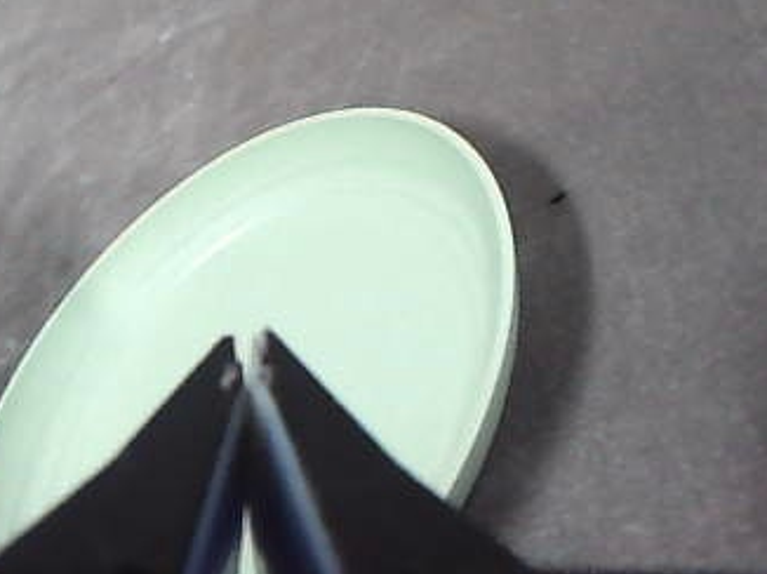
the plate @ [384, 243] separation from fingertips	19.2 cm
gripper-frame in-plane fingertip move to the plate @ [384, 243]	right: 4.2 cm; down: 6.8 cm
